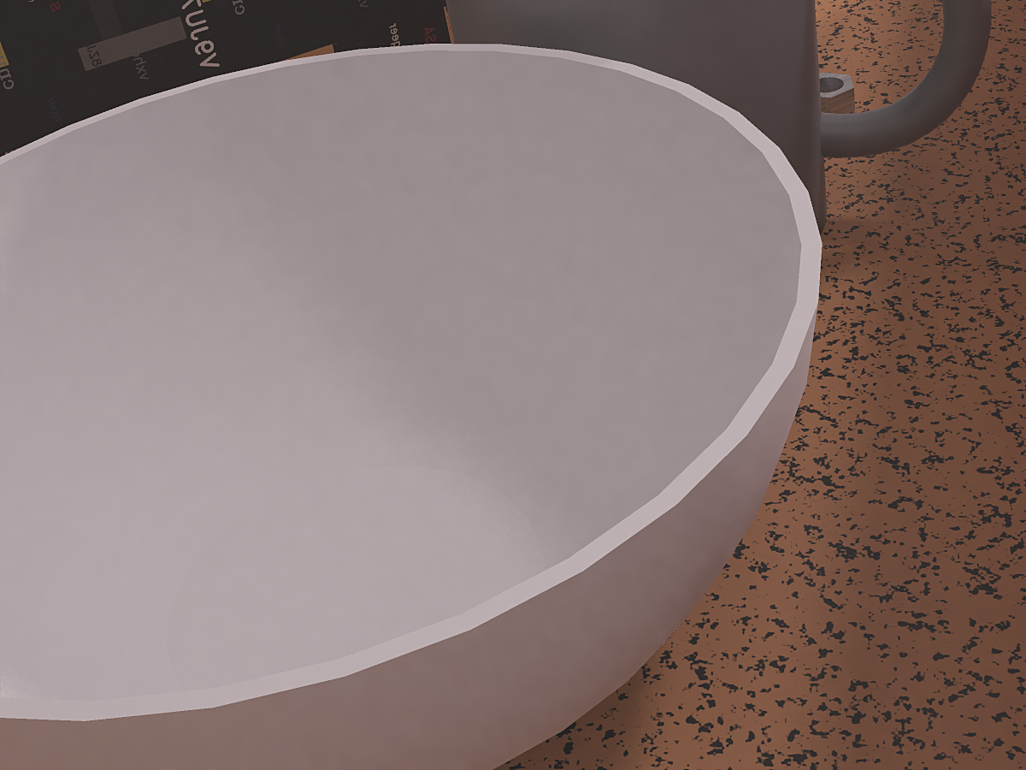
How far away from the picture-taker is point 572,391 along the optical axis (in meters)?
0.306

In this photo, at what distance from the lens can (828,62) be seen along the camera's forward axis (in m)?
0.431

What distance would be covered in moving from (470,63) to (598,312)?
5.5cm

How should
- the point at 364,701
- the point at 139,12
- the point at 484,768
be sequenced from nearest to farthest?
the point at 364,701, the point at 484,768, the point at 139,12

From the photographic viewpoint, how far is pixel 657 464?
0.282 metres

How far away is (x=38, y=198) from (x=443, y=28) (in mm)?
178

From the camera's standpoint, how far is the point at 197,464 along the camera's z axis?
1.038 ft

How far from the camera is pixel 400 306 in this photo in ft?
1.069

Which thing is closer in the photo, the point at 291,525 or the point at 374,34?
the point at 291,525

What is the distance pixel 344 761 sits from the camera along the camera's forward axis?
7.50 inches

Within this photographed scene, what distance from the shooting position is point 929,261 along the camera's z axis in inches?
13.65

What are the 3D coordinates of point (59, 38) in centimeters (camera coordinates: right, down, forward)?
(-12.0, -9.1, 41.3)

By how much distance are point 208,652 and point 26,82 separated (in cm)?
20.1

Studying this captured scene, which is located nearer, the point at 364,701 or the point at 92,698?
the point at 364,701

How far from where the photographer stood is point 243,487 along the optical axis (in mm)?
314

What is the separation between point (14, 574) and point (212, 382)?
0.195 ft

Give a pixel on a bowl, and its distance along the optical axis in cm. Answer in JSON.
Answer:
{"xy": [380, 404], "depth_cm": 32.3}

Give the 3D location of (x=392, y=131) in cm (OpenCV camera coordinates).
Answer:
(-2.5, -5.2, 32.0)
